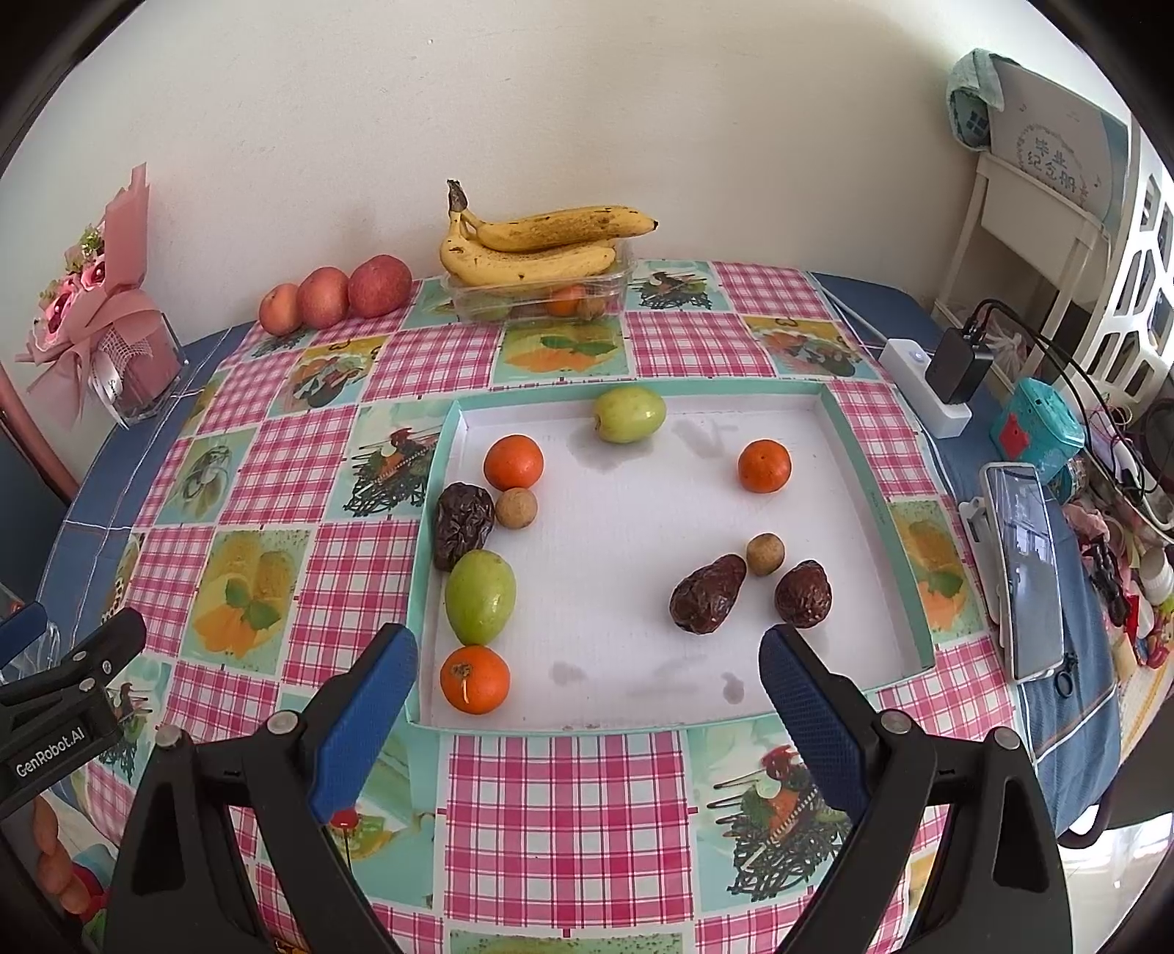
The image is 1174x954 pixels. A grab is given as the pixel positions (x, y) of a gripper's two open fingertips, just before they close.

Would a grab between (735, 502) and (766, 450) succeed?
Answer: Yes

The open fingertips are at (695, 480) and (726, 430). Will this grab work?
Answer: No

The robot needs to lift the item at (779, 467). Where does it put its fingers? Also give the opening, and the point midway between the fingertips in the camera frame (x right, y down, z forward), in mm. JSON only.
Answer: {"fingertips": [[721, 478], [795, 476]], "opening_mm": 55, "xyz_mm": [118, -19, 290]}

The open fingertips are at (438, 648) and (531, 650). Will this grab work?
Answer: Yes

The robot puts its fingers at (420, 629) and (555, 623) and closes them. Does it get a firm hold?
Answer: No

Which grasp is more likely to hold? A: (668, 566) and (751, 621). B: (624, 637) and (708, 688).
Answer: A

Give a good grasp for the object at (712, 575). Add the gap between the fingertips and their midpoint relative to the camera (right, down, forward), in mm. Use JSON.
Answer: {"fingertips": [[666, 573], [746, 617]], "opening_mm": 53, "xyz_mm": [69, 51, 245]}

